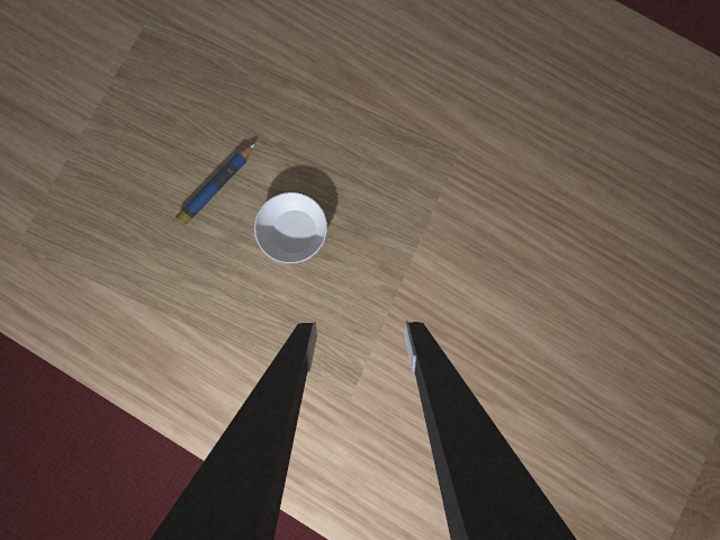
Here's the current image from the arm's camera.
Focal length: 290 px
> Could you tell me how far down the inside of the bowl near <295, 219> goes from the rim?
2.1 centimetres.
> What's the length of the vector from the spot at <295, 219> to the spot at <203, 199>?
11.6 centimetres.
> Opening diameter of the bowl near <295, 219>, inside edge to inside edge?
8.4 centimetres.
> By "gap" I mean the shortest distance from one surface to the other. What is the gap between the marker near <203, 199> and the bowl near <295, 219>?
6.6 centimetres.
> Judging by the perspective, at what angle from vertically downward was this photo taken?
5 deg.
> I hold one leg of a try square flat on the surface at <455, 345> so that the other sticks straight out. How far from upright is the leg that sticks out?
0 deg.
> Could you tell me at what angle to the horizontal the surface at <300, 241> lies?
0 deg.
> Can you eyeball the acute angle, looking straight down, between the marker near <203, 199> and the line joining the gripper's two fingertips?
49 deg.
